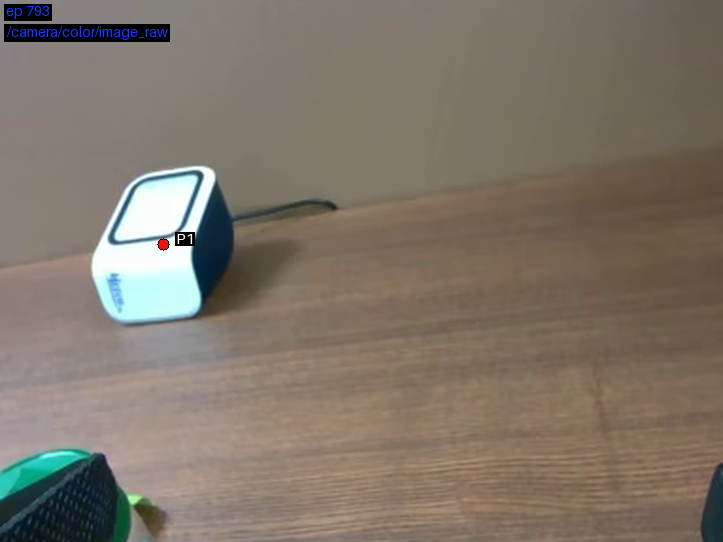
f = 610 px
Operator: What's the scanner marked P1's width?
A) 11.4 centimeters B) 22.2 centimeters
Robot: A
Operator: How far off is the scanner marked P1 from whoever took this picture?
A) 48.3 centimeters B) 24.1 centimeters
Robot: A
